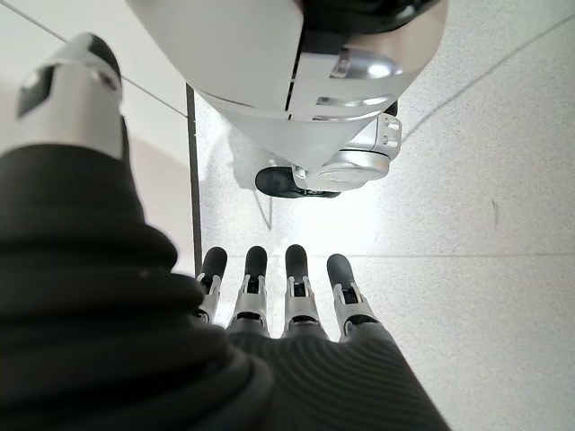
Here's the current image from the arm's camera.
- Please report the distance between the lens and the surface at [538, 167]. I need it in inches. Roughly is fine. Just the number.
= 22
- Please report the distance between the lens and the surface at [443, 186]. I need it in inches. Roughly is fine. Just the number.
= 23
- Please report the distance between the lens and the surface at [38, 48]. I need it in inches. Roughly is fine. Just the number.
= 10
- Please report the distance between the lens and the surface at [436, 199]. I need it in inches. Roughly is fine. Just the number.
= 23
